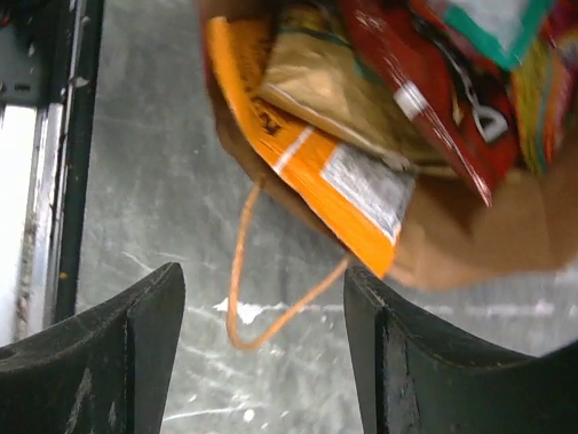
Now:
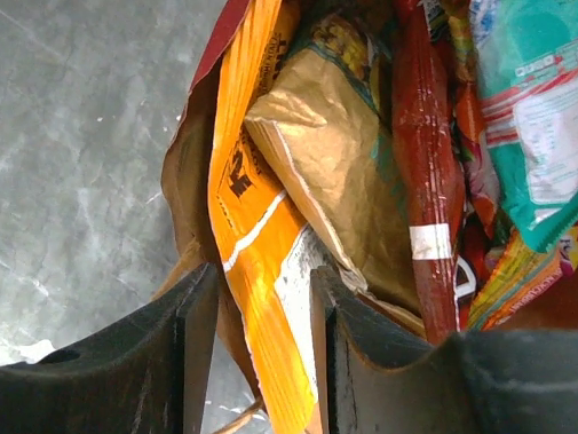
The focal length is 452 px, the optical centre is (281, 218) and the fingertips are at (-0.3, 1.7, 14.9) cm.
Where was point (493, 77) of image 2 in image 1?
out of view
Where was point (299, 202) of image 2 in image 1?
[320, 125]
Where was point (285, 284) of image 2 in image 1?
[329, 175]
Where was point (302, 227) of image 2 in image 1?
[338, 142]
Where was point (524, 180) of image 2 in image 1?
[475, 25]
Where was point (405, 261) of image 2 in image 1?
[417, 128]
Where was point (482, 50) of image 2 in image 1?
out of view
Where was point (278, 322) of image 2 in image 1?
[333, 195]
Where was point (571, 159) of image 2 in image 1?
out of view
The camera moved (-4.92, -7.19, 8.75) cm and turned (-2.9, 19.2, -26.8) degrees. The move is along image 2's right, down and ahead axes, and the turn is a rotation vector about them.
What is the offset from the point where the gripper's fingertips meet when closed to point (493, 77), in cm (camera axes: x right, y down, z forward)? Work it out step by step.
Same point in image 1: out of view, so can't triangulate
Depth by eye ≈ 20.5 cm
Right of the camera ≈ 9.8 cm
Down from the camera ≈ -6.5 cm
From the fingertips = (right, down, depth) − fingertips = (9.8, -6.5, 20.5) − (-0.3, 1.7, 14.9) = (10.1, -8.2, 5.6) cm
Between the fingers? no
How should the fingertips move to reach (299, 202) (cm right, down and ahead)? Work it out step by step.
Same point in image 1: (320, 125)
Lens distortion: small
Without the rotation = (320, 125) rotated by (2.9, -19.2, 26.8) degrees = (216, 93)
Disparity in y = 93 − 202 = -109 px
Pixels from centre = 93 − 218 = -125 px
Depth = (focal length × move down − pixels from centre × move ahead) / disparity = (452 × (-7.19) − (-125) × 8.75) / (-109) = (-3249.88 − (-1093.75)) / (-109) = -2156.13 / (-109) = 19.8 cm
Right of the camera = (x − centre x) × depth / focal length = (299 − 281) × 19.8 / 452 = 0.8 cm
Down from the camera = (y − centre y) × depth / focal length = (202 − 218) × 19.8 / 452 = -0.7 cm
From the fingertips = (right, down, depth) − fingertips = (0.8, -0.7, 19.8) − (-0.3, 1.7, 14.9) = (1.1, -2.4, 4.9) cm
Between the fingers? no
